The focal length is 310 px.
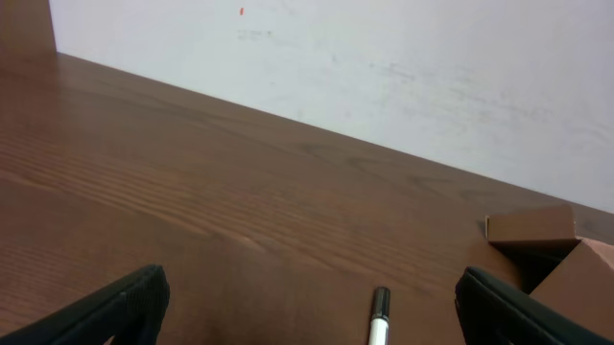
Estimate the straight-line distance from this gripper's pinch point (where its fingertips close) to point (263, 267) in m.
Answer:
0.227

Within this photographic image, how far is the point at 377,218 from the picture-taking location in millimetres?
424

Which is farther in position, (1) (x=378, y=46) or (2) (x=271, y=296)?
(1) (x=378, y=46)

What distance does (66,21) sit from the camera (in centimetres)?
60.2

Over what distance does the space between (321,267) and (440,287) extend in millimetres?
138

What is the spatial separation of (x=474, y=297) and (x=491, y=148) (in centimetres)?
59.9

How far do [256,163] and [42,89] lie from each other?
0.365m

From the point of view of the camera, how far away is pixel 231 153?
0.471 meters

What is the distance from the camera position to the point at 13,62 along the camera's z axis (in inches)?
21.30

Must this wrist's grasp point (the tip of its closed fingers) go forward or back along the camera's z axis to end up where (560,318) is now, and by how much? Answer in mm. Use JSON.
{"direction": "back", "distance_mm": 32}

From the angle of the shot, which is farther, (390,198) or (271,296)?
(390,198)

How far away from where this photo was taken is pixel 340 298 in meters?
0.301

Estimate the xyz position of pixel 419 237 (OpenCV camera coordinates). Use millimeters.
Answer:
(147, 86, 414)

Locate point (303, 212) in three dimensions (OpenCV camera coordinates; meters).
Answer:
(-0.007, 0.050, 0.397)

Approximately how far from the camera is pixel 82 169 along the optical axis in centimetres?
36.2

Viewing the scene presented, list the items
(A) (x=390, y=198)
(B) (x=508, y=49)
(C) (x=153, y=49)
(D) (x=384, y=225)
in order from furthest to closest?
(C) (x=153, y=49) → (B) (x=508, y=49) → (A) (x=390, y=198) → (D) (x=384, y=225)

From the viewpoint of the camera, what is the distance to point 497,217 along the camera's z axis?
44.1 centimetres

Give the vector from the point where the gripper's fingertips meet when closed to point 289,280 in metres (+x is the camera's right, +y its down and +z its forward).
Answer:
(-0.019, 0.071, 0.209)

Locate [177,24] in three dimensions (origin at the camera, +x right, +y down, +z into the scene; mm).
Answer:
(-246, -276, 573)

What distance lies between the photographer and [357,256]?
0.354 meters

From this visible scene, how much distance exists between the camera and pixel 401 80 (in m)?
0.560

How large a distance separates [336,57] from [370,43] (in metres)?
0.064

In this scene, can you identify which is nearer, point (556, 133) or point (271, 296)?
point (271, 296)

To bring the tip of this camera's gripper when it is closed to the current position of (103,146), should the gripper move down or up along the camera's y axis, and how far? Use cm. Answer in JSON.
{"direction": "up", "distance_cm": 6.9}

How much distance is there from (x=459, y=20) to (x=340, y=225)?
39.1cm

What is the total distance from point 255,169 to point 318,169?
0.337 feet

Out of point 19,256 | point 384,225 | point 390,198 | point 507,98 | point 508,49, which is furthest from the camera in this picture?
point 507,98
